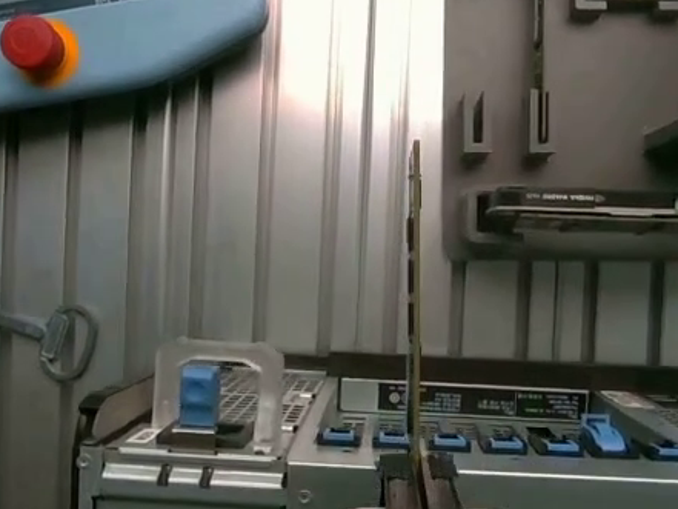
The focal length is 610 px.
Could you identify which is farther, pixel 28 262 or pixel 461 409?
pixel 28 262

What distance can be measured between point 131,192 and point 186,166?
0.124 feet

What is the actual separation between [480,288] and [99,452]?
0.230 metres

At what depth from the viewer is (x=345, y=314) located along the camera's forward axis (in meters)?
0.362

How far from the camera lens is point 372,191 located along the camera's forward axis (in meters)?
0.363

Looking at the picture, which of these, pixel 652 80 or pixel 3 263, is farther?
pixel 3 263

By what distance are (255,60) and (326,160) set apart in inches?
2.93

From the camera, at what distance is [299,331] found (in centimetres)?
36.4

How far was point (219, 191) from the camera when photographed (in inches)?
14.61

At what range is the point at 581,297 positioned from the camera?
0.353 meters

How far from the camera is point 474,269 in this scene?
35.8cm

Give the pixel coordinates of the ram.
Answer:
(415, 285)

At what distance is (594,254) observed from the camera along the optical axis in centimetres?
35.1

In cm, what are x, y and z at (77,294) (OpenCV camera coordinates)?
(-15.9, 2.5, 37.7)

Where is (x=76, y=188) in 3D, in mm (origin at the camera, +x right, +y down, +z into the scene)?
(-160, -40, 379)

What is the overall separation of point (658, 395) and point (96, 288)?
33.4cm

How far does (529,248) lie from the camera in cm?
35.1
